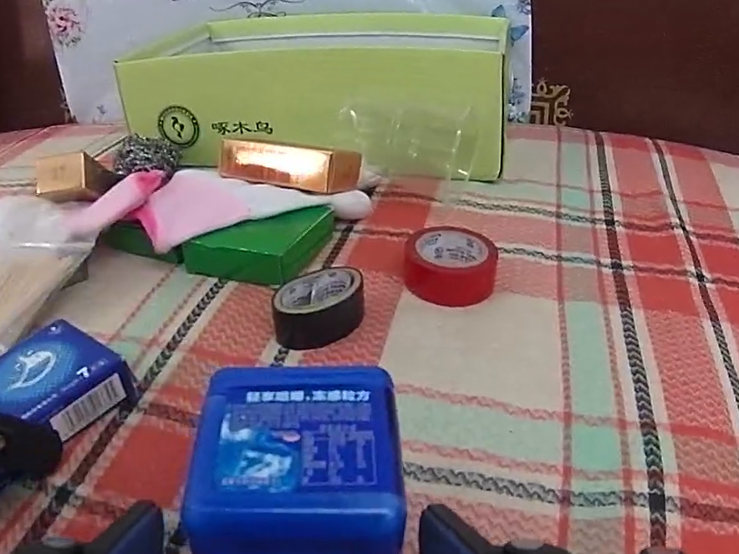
The width across the dark tape roll at (317, 309) works out to 4.1 cm.
Looking at the dark tape roll at (317, 309) and the blue carton at (293, 516), the camera sits closer to the blue carton.
The distance between the camera and the red tape roll at (446, 264) comes out to 28.3 cm.
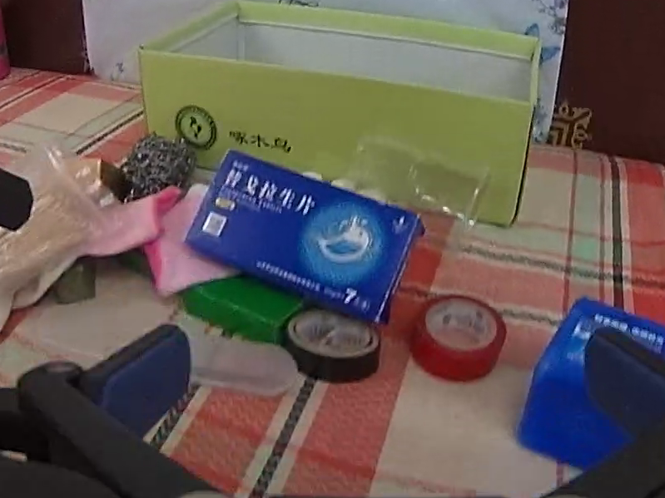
The width across the blue carton at (325, 244) works out to 5.7 cm.
Looking at the blue carton at (325, 244) and the green box at (292, 86), the camera sits closer to the blue carton.
The distance between the camera and the red tape roll at (459, 333) comes out to 29.5 cm.
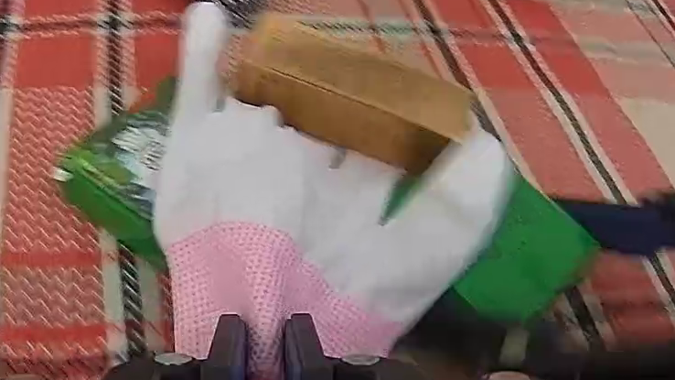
The width across the brown box at (346, 96) works out to 3.6 cm.
The distance between the camera and the brown box at (346, 96) comes out to 22.2 cm.
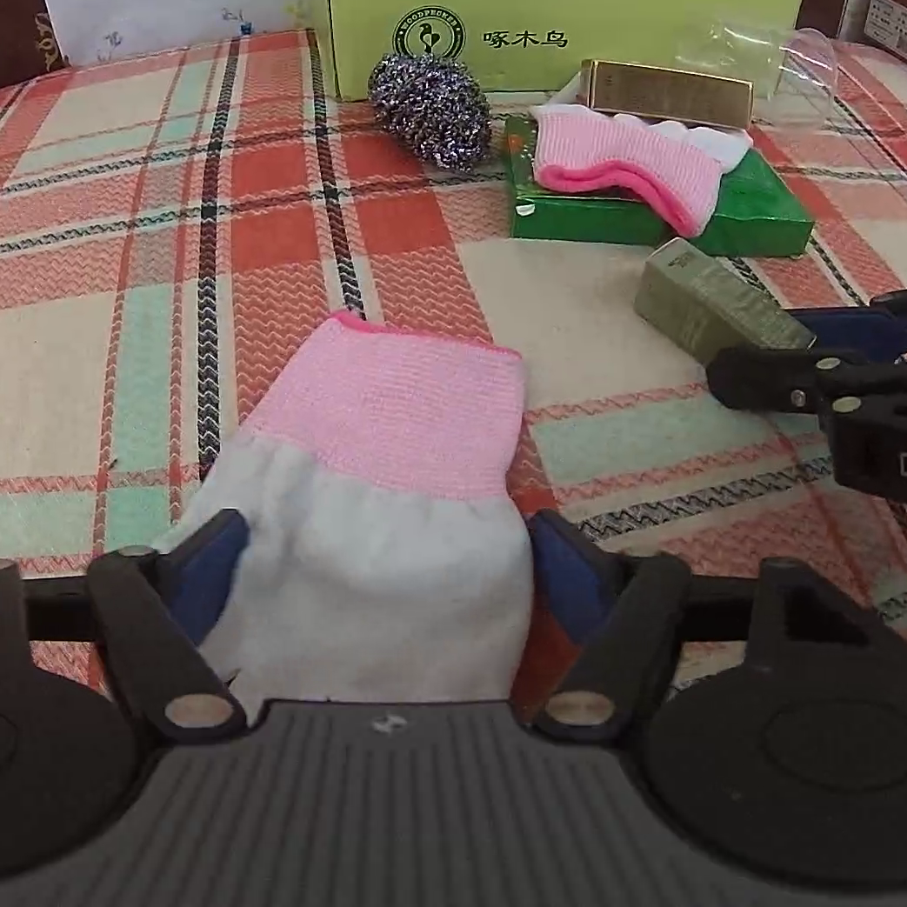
The width across the pink cuff at (398, 410) works out to 7.0 cm.
The distance between the camera and the pink cuff at (398, 410) comes out to 17.1 cm.
